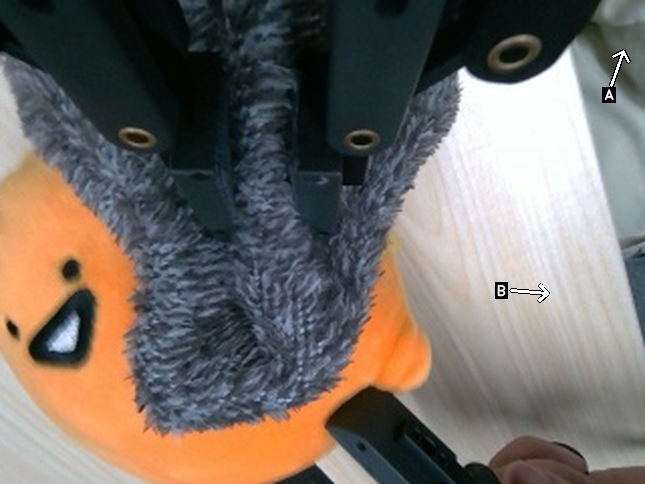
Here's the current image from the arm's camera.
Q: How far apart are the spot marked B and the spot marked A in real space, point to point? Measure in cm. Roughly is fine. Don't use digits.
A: fifteen centimetres
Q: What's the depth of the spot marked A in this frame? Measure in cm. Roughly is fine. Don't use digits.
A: twenty-four centimetres
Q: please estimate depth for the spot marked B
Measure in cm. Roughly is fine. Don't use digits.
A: twenty-one centimetres
